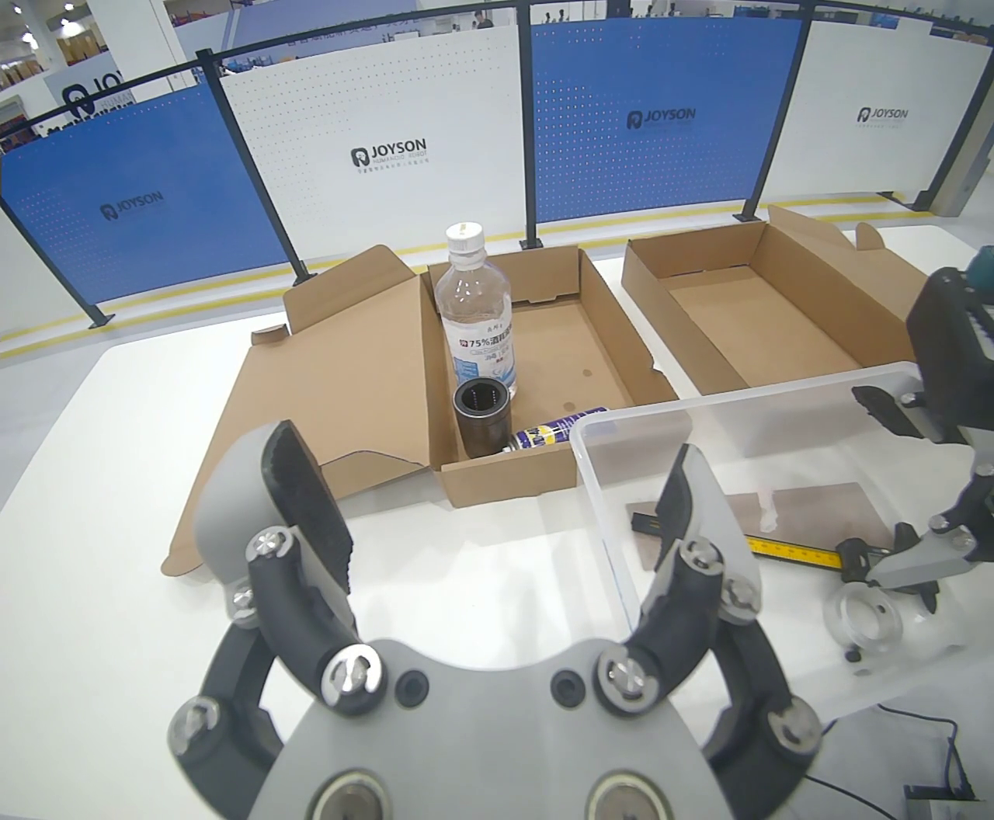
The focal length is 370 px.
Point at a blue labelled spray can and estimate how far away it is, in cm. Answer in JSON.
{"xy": [551, 431], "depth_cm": 33.1}
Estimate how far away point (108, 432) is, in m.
0.45
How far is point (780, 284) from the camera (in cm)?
49.4
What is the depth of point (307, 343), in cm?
48.5
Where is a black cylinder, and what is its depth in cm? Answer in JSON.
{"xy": [482, 418], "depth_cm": 31.7}
